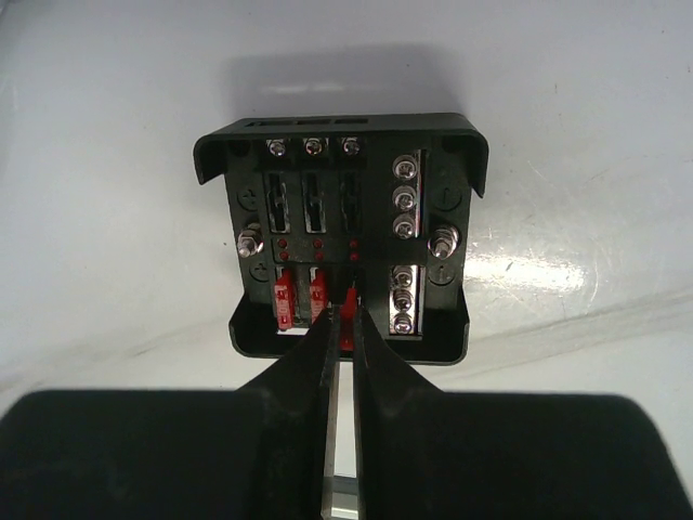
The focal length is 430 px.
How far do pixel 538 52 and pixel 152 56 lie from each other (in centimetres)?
13.6

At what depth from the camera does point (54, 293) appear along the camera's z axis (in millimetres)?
214

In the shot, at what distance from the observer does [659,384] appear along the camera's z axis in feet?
0.635

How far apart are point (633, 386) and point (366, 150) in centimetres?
16.9

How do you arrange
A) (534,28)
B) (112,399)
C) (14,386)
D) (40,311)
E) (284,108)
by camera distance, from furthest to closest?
(14,386)
(40,311)
(284,108)
(534,28)
(112,399)

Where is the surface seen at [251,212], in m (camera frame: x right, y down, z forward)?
(-0.036, -0.018, 0.159)

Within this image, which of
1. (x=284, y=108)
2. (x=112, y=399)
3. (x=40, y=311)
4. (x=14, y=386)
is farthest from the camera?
(x=14, y=386)

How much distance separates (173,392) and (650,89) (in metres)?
0.170

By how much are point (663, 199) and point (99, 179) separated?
225mm

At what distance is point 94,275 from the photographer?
0.673 ft

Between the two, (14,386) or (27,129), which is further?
(14,386)

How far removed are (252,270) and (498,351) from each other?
11.7 centimetres

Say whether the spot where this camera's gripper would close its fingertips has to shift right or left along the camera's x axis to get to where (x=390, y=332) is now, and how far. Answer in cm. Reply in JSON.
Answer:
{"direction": "right", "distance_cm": 2.3}

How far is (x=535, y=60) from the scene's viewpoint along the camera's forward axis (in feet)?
0.459

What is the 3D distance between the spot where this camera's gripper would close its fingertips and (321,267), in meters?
0.019

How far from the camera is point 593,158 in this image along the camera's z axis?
0.152m

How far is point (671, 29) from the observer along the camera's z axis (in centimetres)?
13.2

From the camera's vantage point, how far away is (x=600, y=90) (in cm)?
14.2

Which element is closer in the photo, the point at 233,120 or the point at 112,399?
the point at 112,399

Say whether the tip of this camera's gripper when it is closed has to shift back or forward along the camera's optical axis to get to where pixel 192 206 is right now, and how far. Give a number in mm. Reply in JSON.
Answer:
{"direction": "forward", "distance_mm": 31}

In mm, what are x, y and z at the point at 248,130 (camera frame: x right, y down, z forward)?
(-32, -43, 138)

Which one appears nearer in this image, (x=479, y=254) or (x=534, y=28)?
(x=534, y=28)

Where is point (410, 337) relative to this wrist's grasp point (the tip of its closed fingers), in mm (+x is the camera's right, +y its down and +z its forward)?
(31, 12, 17)

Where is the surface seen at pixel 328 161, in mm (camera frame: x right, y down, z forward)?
(-6, -33, 141)

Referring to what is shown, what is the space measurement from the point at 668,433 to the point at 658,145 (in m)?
0.147

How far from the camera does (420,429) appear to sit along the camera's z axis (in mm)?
32

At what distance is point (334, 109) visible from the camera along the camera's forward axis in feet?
0.510
